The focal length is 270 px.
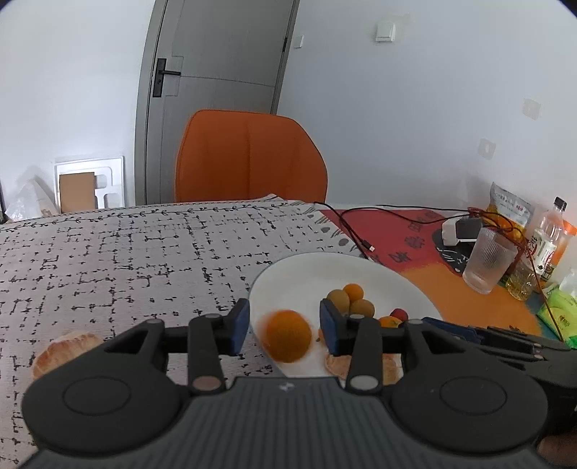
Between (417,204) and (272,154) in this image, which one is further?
(417,204)

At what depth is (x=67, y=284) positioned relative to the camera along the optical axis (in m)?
0.224

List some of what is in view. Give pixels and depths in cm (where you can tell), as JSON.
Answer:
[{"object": "glass", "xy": [489, 262]}, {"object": "white plate", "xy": [307, 274], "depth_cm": 30.1}, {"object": "orange chair", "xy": [249, 159], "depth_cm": 75.9}, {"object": "bottle", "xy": [548, 238]}, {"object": "green pack", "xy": [563, 318]}, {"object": "blurred orange", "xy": [287, 336]}]

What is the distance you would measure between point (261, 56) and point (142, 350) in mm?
1776

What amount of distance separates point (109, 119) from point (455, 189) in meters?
1.686

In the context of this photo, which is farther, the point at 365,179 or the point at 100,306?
the point at 365,179

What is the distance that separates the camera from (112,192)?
1361 mm

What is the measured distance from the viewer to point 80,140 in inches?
44.41

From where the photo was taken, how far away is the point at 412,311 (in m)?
0.274

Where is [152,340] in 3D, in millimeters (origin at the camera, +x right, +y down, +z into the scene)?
(-45, 33, 77)

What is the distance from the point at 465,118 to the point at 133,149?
1624mm

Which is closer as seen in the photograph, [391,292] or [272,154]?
[391,292]

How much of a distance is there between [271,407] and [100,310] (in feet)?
0.799

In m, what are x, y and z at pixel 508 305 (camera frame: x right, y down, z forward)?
(0.419, 0.122, 0.366)

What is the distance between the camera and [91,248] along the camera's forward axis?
29.0cm

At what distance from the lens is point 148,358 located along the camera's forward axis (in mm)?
67

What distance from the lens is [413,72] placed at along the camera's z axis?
2.466ft

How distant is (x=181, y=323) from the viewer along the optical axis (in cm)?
23.3
